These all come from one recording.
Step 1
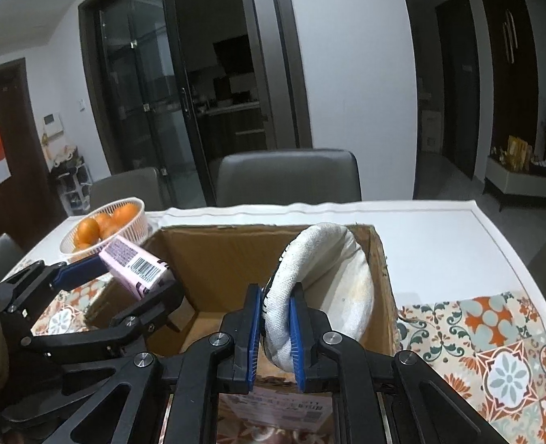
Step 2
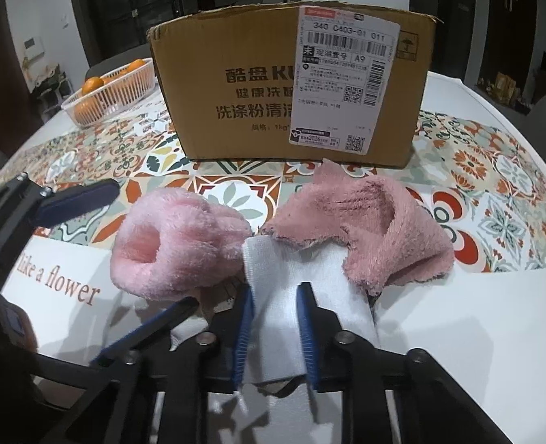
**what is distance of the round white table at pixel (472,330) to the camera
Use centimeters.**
The round white table at pixel (472,330) sits about 11.6 cm away.

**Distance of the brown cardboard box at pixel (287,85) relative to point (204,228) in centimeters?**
That's roughly 13.8 cm.

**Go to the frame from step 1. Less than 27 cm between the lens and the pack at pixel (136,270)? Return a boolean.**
True

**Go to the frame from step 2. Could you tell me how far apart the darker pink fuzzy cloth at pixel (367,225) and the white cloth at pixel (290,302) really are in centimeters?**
The distance is about 7.7 cm.

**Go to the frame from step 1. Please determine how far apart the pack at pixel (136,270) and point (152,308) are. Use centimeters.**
Straight line: 3.4 cm.

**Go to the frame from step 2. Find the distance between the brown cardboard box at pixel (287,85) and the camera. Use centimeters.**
Maybe 17.5 cm.

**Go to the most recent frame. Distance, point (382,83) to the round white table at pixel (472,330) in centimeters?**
Just about 19.1 cm.

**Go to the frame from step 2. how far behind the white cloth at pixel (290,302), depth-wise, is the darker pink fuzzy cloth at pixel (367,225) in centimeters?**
3.9 cm more distance.

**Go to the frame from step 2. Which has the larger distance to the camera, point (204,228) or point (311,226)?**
Point (311,226).

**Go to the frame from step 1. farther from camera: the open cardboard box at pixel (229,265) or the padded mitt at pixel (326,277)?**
The farther one is the open cardboard box.

